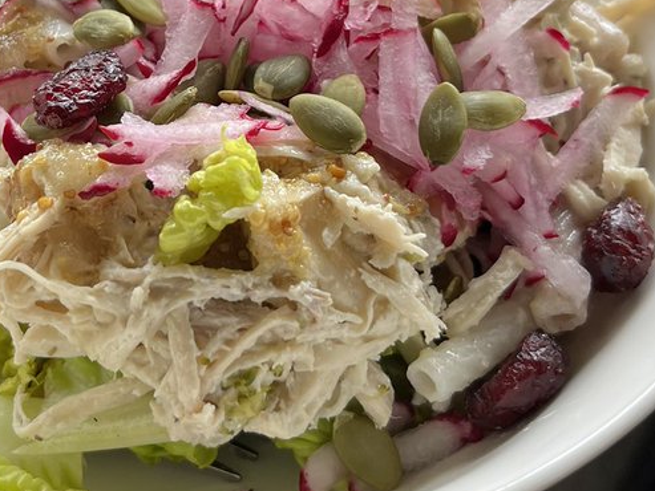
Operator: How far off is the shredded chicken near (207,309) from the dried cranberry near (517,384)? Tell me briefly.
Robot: Best guess: 5 cm.
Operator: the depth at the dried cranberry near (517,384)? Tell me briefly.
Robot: The depth is 23 cm.
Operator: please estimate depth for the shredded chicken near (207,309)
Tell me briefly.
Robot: Roughly 22 cm.
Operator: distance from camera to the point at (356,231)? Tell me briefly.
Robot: The depth is 22 cm.
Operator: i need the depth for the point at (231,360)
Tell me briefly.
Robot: I'd say 22 cm.
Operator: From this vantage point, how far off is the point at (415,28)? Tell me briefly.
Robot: The point at (415,28) sits about 24 cm away.
